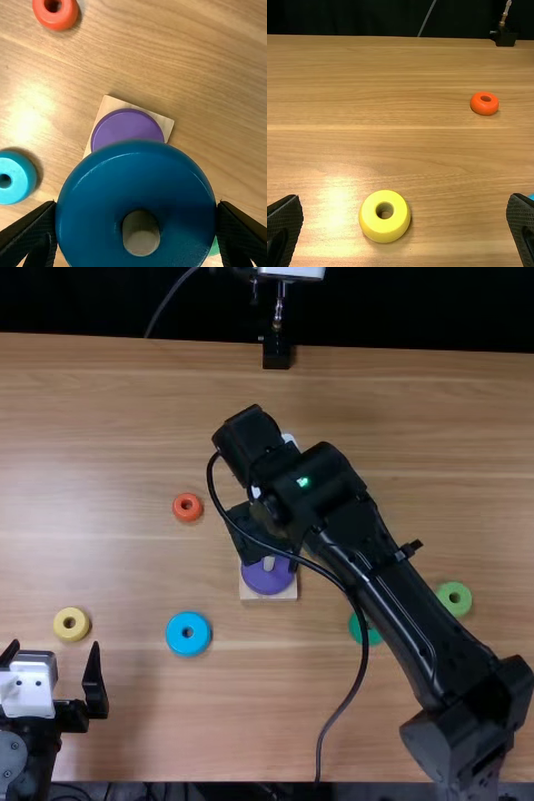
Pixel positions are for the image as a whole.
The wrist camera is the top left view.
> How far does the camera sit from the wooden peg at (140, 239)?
Looks like 75 mm.
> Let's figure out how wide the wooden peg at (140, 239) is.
It measures about 13 mm.
